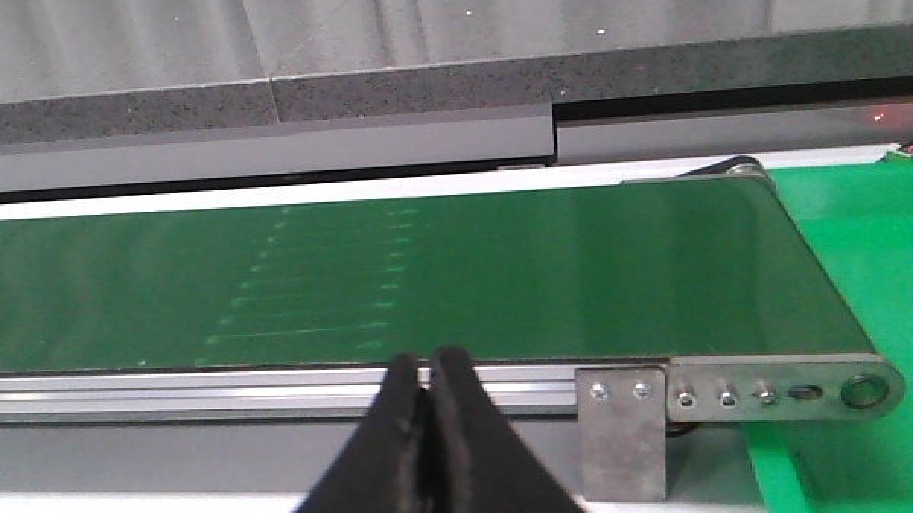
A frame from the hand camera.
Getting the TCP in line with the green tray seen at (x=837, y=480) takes seven inches to the right and six inches down.
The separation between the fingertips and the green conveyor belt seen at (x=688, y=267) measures ten inches.
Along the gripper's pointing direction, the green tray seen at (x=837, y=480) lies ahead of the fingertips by six inches.
